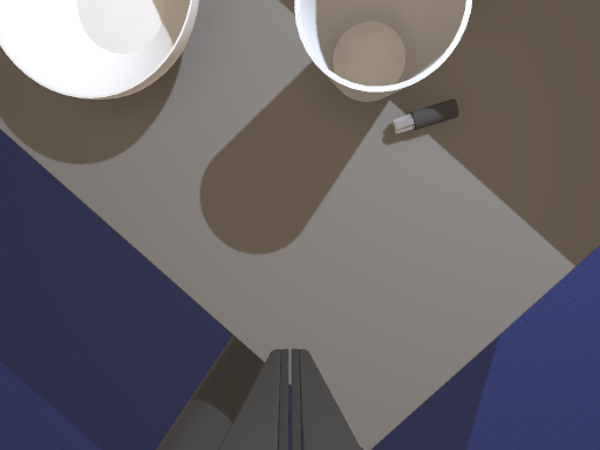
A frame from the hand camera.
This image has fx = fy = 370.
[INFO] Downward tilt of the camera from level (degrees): 79
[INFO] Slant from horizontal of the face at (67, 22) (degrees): 24
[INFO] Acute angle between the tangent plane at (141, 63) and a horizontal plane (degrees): 27
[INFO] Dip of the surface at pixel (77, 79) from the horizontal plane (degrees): 43
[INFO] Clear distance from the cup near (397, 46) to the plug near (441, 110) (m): 0.018
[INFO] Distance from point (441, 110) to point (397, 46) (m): 0.062
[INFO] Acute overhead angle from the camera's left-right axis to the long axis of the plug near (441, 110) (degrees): 17
